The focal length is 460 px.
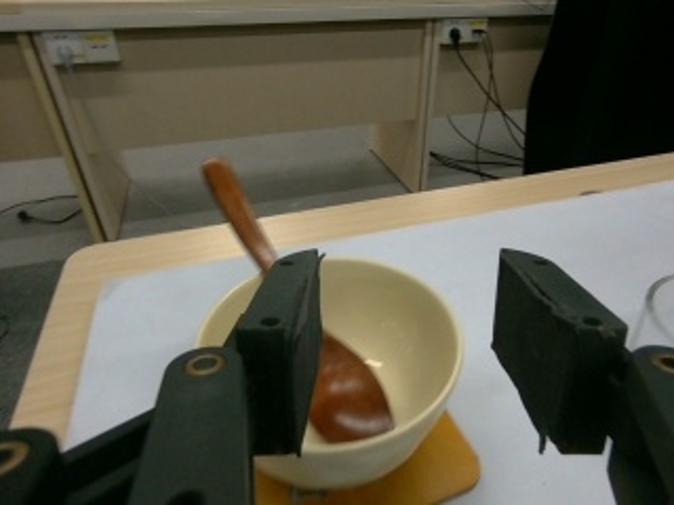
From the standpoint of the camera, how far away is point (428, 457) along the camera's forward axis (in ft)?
0.742

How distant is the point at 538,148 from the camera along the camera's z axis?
159.3 centimetres

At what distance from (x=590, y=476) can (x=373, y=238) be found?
0.246 metres

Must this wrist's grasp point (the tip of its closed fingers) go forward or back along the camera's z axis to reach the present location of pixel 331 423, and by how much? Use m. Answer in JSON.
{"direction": "forward", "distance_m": 0.102}

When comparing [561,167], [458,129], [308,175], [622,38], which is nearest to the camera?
[622,38]

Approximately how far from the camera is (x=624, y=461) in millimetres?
65

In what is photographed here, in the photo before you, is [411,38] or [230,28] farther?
[411,38]

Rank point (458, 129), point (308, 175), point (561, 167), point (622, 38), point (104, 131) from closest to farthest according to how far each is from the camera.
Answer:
point (622, 38)
point (104, 131)
point (561, 167)
point (308, 175)
point (458, 129)

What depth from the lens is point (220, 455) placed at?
5.3cm

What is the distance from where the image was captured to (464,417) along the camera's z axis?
249 millimetres

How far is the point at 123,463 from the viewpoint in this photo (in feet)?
0.216

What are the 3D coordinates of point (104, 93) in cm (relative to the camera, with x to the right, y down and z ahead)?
(-68.9, -47.4, 141.0)

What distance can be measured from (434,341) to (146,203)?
1.908 meters

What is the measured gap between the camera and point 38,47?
4.251 feet

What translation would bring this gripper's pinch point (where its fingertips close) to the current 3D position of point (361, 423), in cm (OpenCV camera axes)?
(-0.7, 7.2, 9.9)

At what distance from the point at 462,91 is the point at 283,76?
685 mm

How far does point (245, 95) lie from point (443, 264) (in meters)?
1.316

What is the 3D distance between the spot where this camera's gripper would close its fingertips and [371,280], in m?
0.145

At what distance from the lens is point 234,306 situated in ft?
0.780

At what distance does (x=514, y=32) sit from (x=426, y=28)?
354 mm

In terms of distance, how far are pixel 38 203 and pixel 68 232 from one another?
323 mm

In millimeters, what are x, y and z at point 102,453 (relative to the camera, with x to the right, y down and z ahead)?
(-32, 27, 64)

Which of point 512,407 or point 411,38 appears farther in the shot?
point 411,38

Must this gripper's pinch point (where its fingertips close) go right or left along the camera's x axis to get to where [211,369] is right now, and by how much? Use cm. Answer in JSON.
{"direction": "left", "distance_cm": 3.7}

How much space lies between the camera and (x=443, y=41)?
158.2cm

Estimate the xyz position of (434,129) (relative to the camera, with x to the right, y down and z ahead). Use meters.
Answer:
(0.540, -0.675, 2.467)
